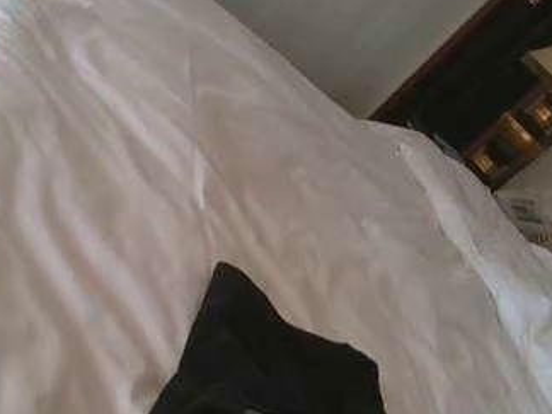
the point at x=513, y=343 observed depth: 1.325 metres
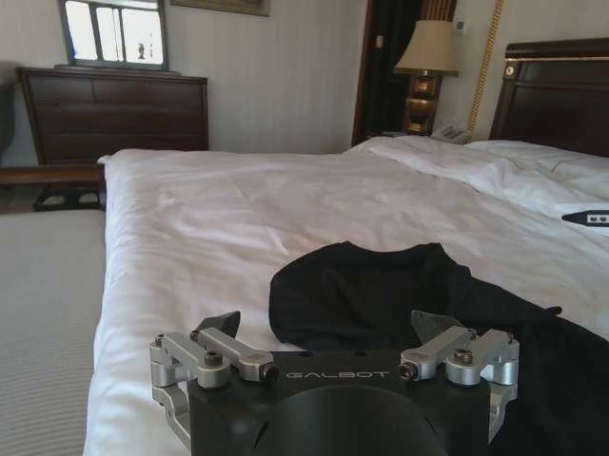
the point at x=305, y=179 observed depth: 1.182 metres
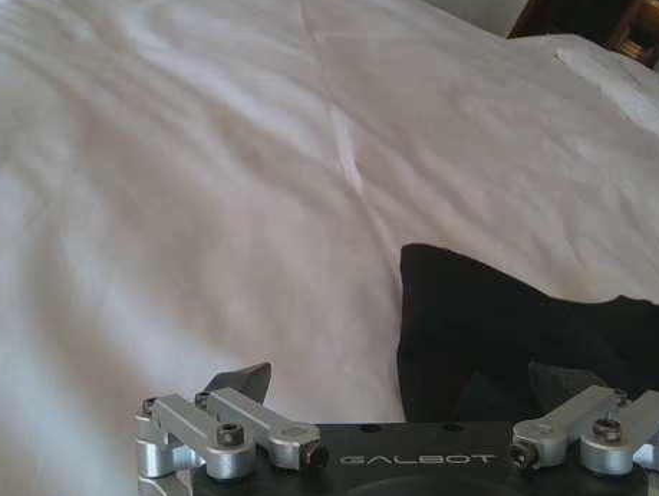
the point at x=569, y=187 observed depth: 0.598 metres
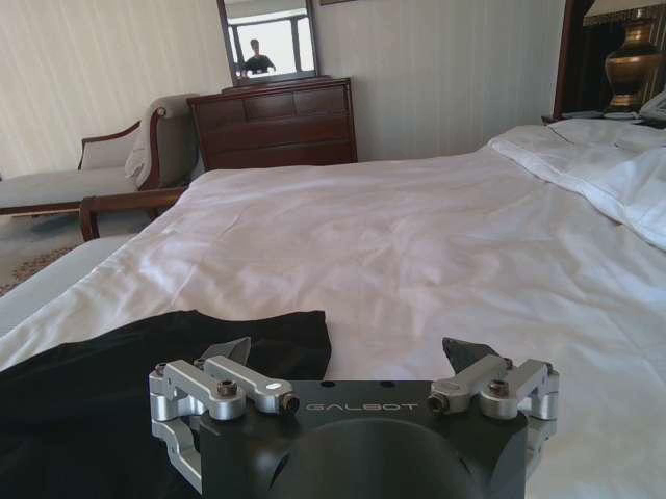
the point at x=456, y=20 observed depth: 2.985 metres
